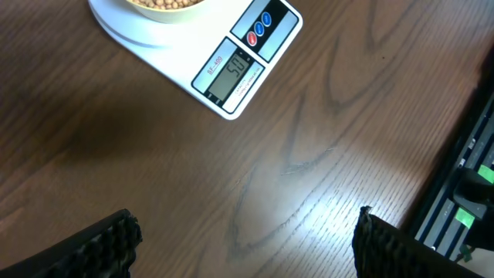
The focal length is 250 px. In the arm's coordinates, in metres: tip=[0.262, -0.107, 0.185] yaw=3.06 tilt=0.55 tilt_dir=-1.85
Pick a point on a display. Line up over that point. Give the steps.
Display: pixel (231, 73)
Going straight down, the gripper lands at: (227, 182)
Error right in the image ~ 0.000 m
Error up in the image ~ 0.119 m
Image right, in the arm's axes = (cos(yaw), sin(yaw)) = (cos(3.06), sin(3.06)) = (-0.997, 0.082)
Image up, in the arm's axes = (-sin(yaw), cos(yaw)) = (-0.082, -0.997)
Move = error right * image right + error up * image up = 0.000 * (-0.997, 0.082) + 0.119 * (-0.082, -0.997) = (-0.010, -0.119) m
New position = tip + move = (0.262, -0.107) + (-0.010, -0.119) = (0.252, -0.226) m
Length of the move = sqrt((-0.010)**2 + (-0.119)**2) = 0.119 m
Lined up to begin with (within 0.02 m)? 0.119 >= 0.02, so no
